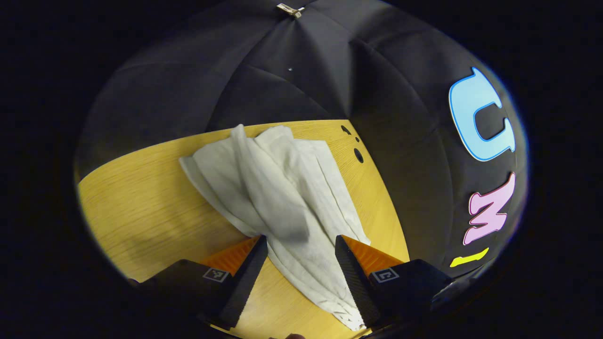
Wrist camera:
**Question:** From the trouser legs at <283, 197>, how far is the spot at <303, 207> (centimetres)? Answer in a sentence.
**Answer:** The 3D distance between the trouser legs at <283, 197> and the spot at <303, 207> comes to 3.2 centimetres.

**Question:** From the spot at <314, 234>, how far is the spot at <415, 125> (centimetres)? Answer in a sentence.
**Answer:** The 3D distance between the spot at <314, 234> and the spot at <415, 125> comes to 47.0 centimetres.

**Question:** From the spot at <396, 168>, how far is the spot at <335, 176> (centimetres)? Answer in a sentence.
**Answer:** The 3D distance between the spot at <396, 168> and the spot at <335, 176> comes to 36.4 centimetres.

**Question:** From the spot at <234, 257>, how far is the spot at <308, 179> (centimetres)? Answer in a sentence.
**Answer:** The 3D distance between the spot at <234, 257> and the spot at <308, 179> comes to 14.5 centimetres.

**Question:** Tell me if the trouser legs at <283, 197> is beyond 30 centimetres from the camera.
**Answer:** no

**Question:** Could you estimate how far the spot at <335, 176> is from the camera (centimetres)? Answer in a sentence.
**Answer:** The spot at <335, 176> is at a depth of 27.6 centimetres.

